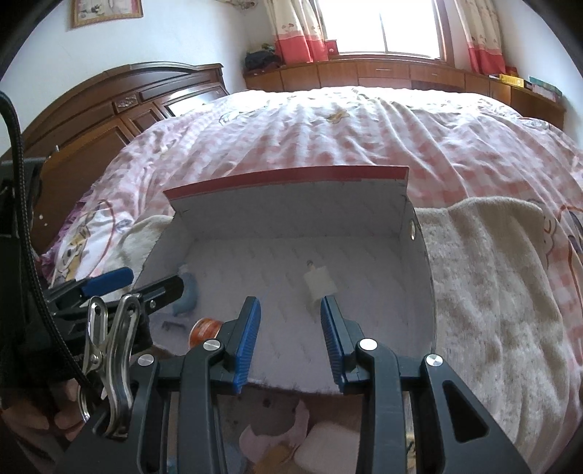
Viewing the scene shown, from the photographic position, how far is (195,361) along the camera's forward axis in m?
0.066

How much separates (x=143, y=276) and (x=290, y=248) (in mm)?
176

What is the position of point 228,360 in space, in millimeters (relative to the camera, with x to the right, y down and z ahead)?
(-23, 42, 72)

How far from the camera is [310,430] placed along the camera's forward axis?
12.0cm

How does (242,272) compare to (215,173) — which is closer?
(242,272)

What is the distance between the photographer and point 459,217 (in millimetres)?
214

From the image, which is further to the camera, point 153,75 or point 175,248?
point 153,75

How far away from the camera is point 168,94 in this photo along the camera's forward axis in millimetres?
1057

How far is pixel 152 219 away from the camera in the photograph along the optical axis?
357mm

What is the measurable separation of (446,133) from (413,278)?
33.7cm

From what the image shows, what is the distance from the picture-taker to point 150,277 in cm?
22.7

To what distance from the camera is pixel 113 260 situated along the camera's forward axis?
0.310 meters

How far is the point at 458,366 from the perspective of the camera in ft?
0.409

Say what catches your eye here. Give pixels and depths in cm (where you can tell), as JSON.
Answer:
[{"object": "adapter", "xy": [321, 283], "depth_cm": 18.5}, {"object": "dark wooden headboard", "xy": [120, 98]}, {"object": "pink checked bedspread", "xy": [346, 128], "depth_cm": 37.4}]

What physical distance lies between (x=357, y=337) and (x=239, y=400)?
0.427ft

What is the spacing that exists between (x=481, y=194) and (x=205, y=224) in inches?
14.75

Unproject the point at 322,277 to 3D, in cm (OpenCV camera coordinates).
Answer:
(2.6, 2.6, 18.8)

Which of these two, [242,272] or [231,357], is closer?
[231,357]
